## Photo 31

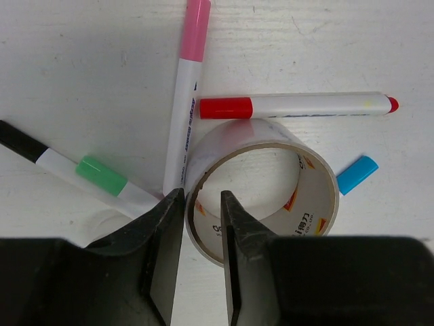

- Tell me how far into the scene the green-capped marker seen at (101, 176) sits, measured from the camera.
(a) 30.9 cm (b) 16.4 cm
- (b) 16.4 cm
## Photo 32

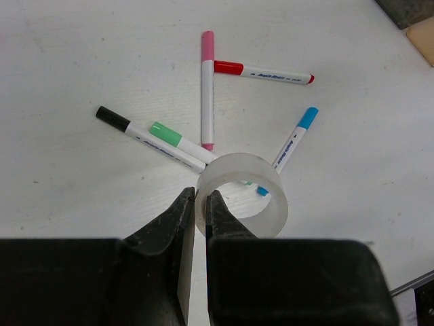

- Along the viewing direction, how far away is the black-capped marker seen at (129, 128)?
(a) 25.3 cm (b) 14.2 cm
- (a) 25.3 cm
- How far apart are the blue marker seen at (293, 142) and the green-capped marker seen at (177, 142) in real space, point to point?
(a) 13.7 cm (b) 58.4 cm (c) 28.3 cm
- (a) 13.7 cm
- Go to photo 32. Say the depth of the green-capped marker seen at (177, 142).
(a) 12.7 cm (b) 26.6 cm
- (b) 26.6 cm
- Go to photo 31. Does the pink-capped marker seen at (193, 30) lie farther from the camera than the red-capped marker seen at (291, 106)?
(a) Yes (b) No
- (b) No
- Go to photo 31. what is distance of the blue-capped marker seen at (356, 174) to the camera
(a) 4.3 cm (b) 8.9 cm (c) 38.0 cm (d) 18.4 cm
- (d) 18.4 cm
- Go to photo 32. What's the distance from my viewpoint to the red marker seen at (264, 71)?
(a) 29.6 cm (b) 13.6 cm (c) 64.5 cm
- (a) 29.6 cm
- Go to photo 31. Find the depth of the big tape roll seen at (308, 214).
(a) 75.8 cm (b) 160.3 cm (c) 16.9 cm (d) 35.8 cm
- (c) 16.9 cm
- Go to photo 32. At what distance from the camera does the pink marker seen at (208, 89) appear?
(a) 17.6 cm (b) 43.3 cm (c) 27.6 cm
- (c) 27.6 cm
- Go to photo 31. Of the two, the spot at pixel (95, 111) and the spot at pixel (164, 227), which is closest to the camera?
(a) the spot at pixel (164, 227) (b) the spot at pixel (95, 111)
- (a) the spot at pixel (164, 227)
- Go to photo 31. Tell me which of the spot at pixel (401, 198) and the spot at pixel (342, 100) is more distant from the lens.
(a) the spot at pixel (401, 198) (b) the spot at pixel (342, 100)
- (a) the spot at pixel (401, 198)
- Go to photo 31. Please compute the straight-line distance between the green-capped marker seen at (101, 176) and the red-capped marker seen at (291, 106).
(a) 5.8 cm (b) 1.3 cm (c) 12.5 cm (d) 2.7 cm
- (c) 12.5 cm
